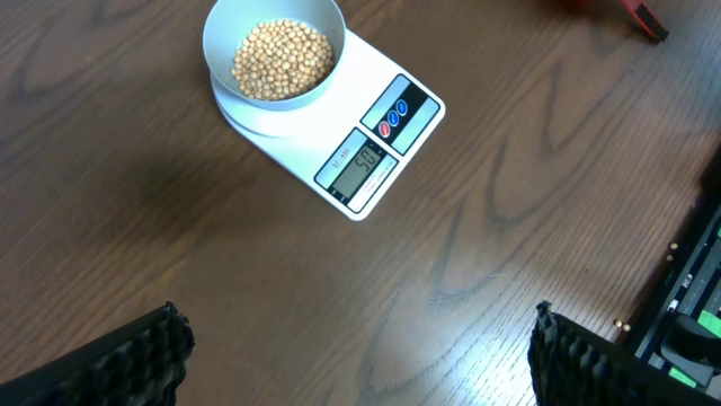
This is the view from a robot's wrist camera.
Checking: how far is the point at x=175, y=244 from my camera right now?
35.6 centimeters

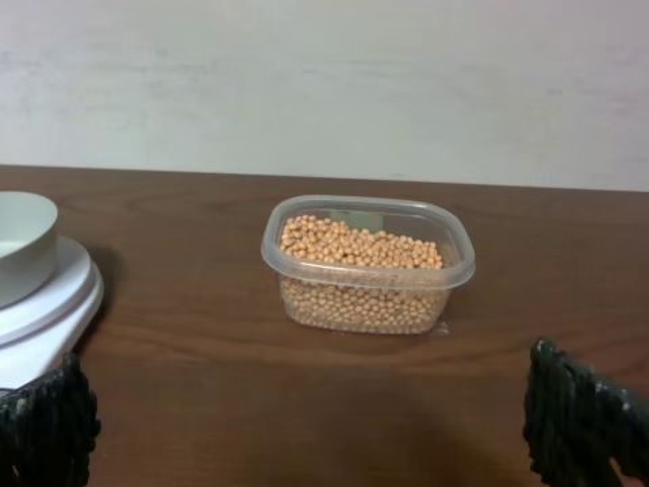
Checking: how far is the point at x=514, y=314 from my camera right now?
39.6 centimeters

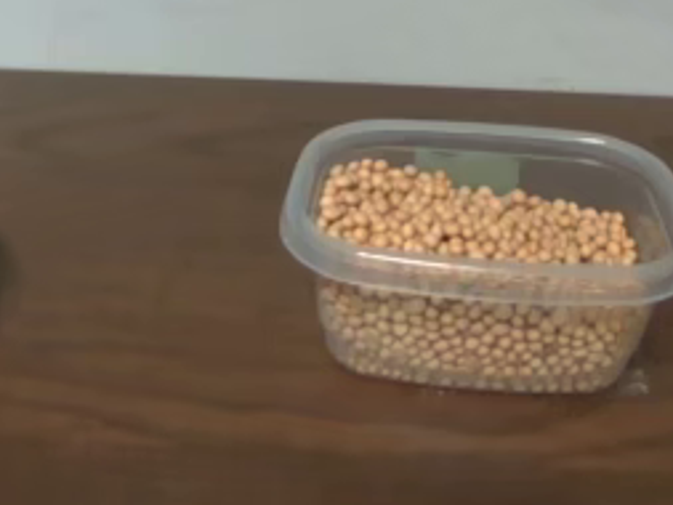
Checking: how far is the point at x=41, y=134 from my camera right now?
54.7 centimeters

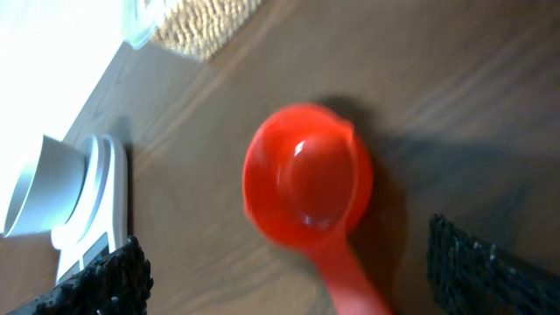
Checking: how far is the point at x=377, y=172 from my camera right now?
13.8 centimeters

